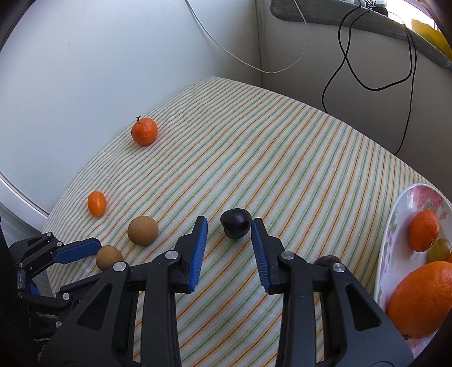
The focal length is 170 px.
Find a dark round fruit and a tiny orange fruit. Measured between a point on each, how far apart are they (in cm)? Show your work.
Dark round fruit: at (236, 221), depth: about 12.0 cm
Tiny orange fruit: at (96, 199), depth: about 15.0 cm
Offset across the image: about 15.0 cm
Depth offset = 15.0 - 12.0 = 3.0 cm
Distance = sqrt(offset across the image^2 + depth offset^2) = sqrt(15.0^2 + 3.0^2) = 15.3 cm
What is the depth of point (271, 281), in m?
0.064
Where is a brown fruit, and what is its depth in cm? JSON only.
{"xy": [143, 228], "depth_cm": 12.4}
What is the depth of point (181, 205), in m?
0.154
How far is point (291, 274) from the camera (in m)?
0.063
